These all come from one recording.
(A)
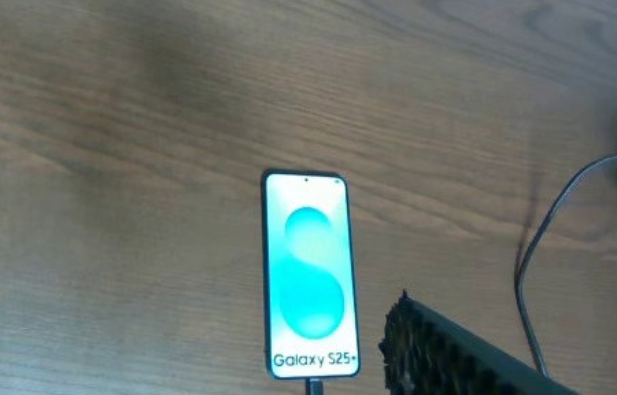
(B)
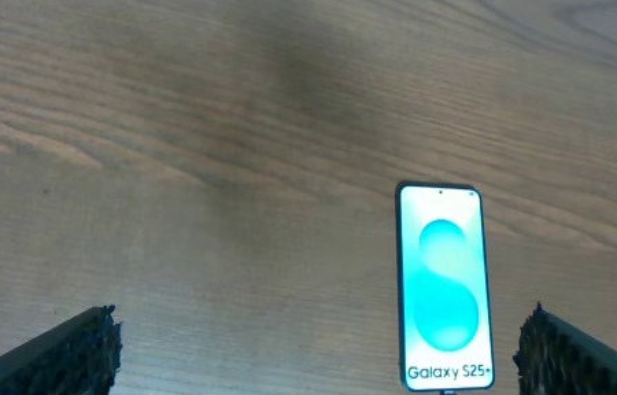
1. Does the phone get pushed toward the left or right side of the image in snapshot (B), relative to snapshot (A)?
Right.
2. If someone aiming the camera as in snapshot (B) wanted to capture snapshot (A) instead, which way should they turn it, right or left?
Right.
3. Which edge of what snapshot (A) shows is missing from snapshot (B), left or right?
Right.
